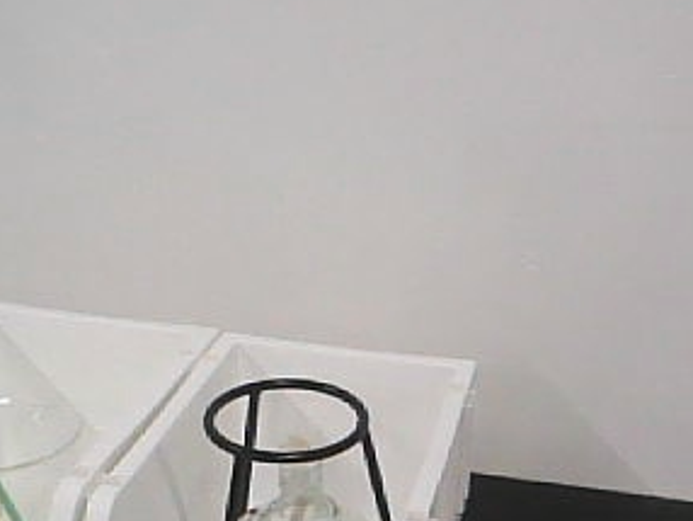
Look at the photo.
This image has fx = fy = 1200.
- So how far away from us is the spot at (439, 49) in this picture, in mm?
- It's roughly 699 millimeters from the lens.
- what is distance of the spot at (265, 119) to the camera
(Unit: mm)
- Close to 741 millimeters.
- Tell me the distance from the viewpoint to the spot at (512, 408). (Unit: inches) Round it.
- 30 inches or so.
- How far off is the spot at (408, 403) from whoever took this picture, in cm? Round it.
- Roughly 70 centimeters from the viewpoint.
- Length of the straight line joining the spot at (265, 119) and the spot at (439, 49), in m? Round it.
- Roughly 0.12 meters in a straight line.
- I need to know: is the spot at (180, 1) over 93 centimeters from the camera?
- no
